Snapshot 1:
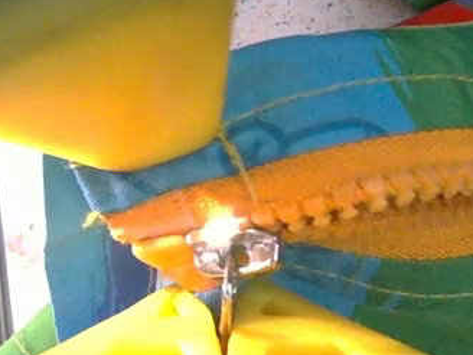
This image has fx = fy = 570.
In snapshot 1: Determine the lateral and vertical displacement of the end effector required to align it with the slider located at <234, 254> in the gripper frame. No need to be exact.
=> Right 0 centimetres, then up 2 centimetres
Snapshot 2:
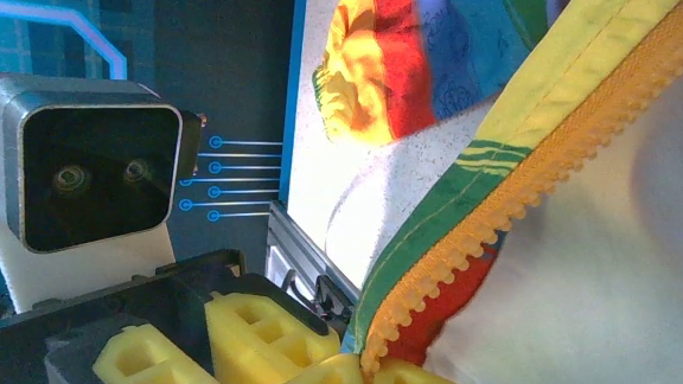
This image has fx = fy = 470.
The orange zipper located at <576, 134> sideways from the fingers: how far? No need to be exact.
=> Right 4 centimetres
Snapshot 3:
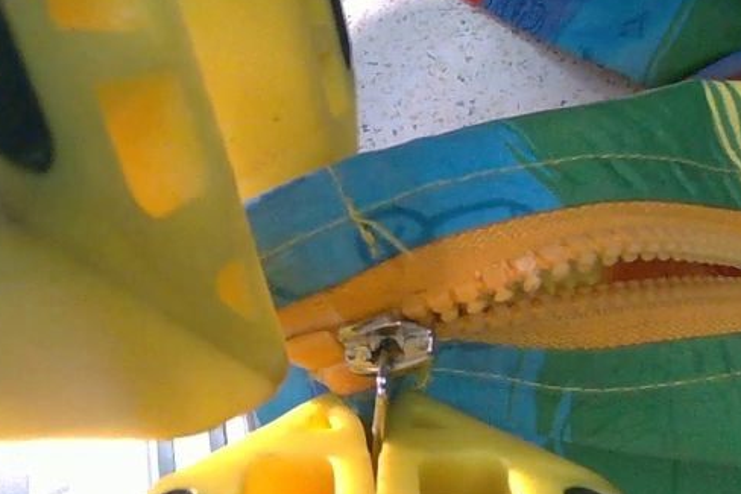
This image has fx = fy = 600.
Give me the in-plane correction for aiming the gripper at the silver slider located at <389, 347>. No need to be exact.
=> Right 0 centimetres, then up 2 centimetres
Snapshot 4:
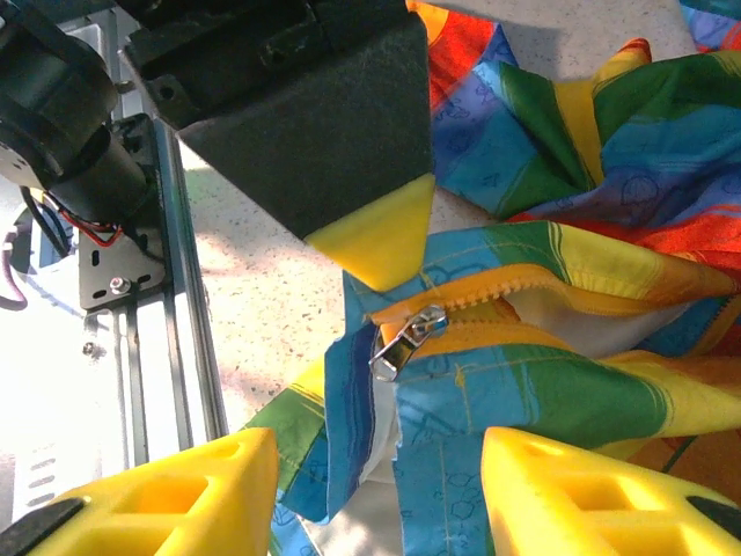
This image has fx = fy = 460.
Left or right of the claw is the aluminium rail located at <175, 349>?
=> Left
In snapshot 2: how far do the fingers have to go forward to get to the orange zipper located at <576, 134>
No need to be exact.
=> Approx. 2 centimetres
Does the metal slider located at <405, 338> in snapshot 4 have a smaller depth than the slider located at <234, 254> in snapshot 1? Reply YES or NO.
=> NO
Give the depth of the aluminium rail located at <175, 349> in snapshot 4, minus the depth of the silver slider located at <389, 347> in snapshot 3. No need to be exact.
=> 25 centimetres
